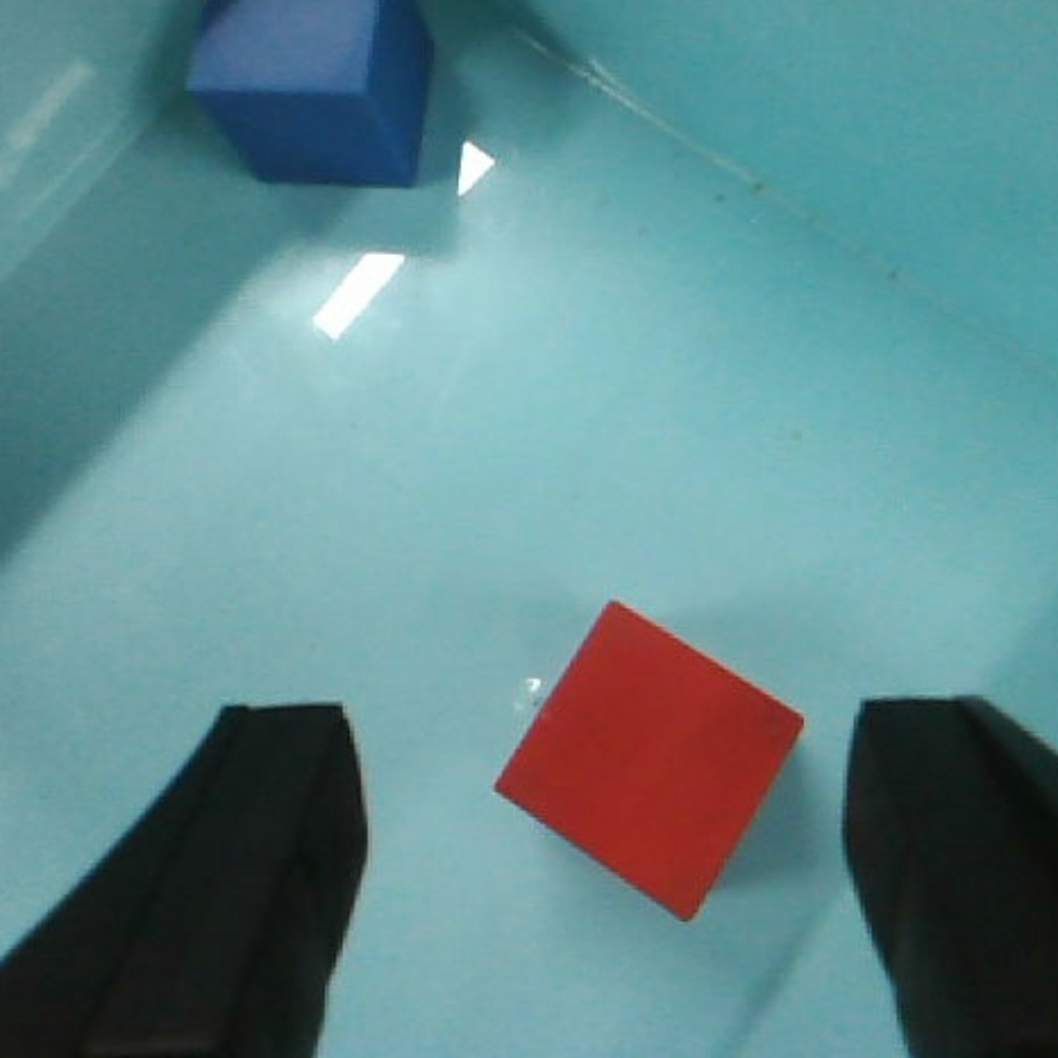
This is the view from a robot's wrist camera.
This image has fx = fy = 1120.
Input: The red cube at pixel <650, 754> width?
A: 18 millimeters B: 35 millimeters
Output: B
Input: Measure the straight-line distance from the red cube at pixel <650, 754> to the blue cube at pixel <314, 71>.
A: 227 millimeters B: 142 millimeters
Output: B
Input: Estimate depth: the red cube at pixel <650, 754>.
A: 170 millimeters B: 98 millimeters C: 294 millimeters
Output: A
